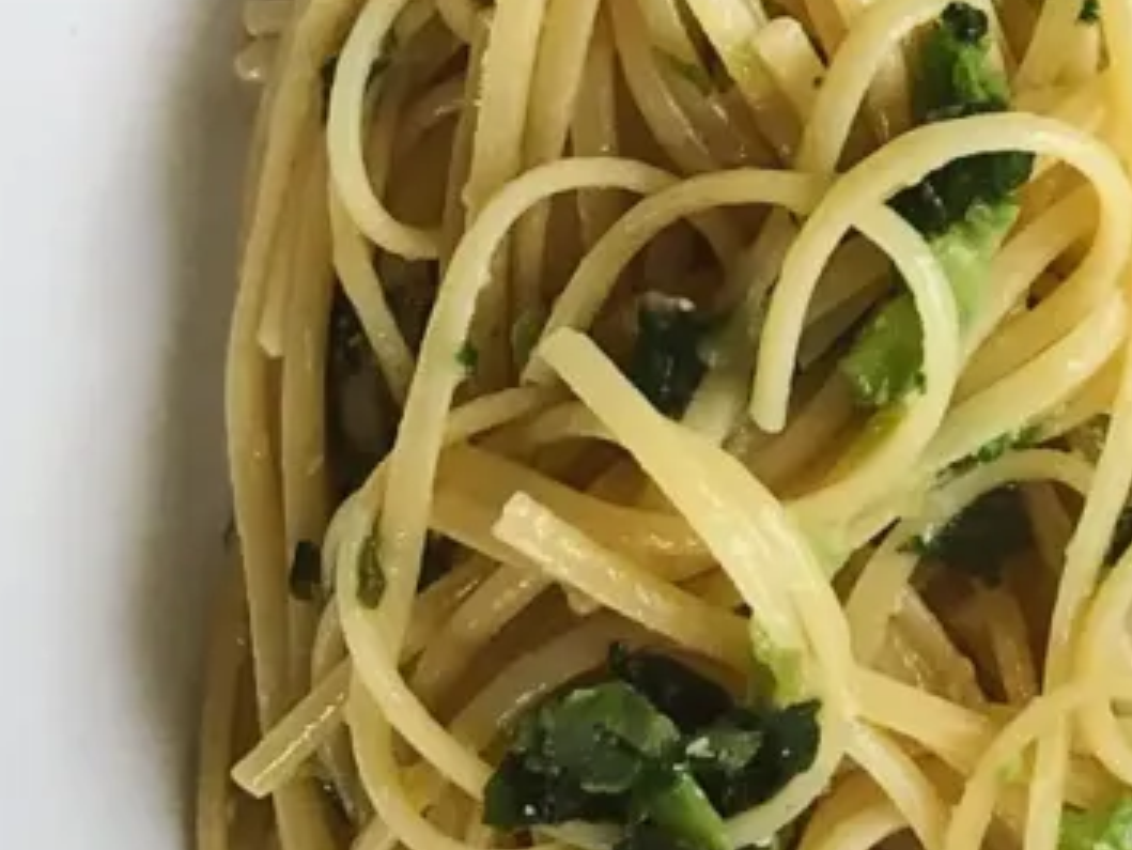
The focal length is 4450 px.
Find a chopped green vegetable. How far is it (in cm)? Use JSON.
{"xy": [944, 203], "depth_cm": 40.6}
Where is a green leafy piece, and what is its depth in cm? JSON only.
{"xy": [652, 771], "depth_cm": 40.6}
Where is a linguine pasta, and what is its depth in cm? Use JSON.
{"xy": [902, 405], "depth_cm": 40.7}
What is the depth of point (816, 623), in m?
0.406
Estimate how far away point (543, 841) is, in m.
0.414
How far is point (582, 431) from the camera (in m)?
0.412
